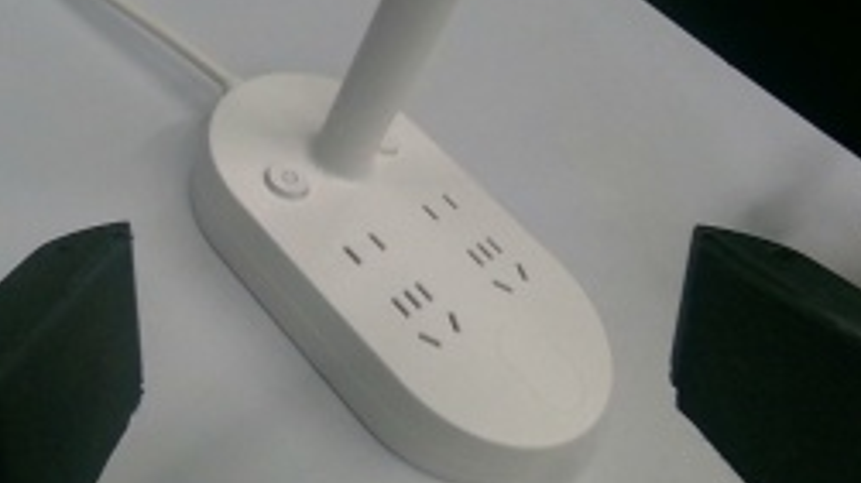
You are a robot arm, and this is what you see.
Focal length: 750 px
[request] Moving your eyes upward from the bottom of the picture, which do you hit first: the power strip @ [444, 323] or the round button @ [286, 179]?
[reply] The power strip.
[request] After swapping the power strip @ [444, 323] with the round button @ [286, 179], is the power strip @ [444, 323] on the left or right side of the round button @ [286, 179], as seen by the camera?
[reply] Left.
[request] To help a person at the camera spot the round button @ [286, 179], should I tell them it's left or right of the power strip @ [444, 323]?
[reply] Left.
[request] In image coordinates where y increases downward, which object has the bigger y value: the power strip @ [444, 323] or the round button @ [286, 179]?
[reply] The power strip.
